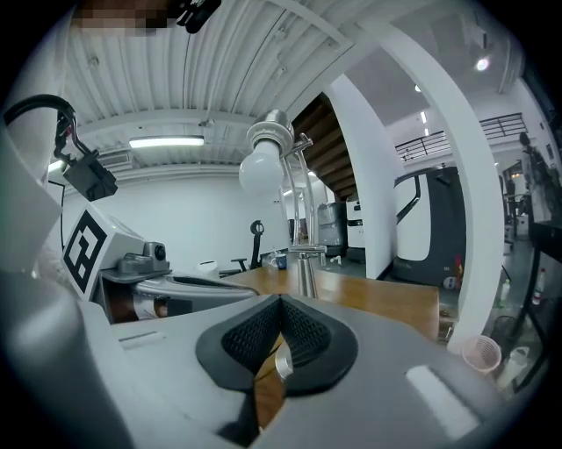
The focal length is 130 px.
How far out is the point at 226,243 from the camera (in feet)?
9.646

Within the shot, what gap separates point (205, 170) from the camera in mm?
2560

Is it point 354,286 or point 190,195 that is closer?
point 354,286

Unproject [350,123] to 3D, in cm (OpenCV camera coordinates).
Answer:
(75.9, -115.2, 114.4)

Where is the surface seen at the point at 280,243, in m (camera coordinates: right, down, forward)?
(-0.042, 0.462, 3.754)

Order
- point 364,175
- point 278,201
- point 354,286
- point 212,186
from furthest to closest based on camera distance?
1. point 278,201
2. point 212,186
3. point 364,175
4. point 354,286

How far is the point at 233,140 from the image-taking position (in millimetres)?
2311

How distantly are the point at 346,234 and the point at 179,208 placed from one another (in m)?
3.525

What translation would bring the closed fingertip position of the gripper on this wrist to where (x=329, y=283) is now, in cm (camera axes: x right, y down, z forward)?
(22.9, 21.1, 46.5)

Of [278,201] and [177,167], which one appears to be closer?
[177,167]

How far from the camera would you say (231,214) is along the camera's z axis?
10.113 ft

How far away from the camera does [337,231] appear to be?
2.351 metres

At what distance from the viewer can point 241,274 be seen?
0.852 metres

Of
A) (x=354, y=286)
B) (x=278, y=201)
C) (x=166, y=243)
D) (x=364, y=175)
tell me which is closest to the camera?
(x=354, y=286)

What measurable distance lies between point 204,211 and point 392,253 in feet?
11.464

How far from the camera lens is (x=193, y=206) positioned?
262.5cm

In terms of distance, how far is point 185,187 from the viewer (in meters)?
2.549

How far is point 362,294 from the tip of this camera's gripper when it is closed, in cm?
48.7

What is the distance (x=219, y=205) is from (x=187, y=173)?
1.062 metres

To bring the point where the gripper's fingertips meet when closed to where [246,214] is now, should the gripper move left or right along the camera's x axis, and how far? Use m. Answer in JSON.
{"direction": "left", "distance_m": 0.901}

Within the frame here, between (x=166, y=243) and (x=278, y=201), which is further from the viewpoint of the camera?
(x=278, y=201)

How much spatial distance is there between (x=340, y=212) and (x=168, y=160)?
152.69 inches

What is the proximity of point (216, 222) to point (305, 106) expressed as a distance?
2.801 metres

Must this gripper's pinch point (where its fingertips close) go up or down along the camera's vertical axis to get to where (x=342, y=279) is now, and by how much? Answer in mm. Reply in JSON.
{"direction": "down", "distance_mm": 201}

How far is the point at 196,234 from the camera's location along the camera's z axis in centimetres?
260.2

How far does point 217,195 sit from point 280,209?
1.787 metres

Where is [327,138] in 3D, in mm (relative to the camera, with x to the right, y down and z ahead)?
(794, -1545, 1972)
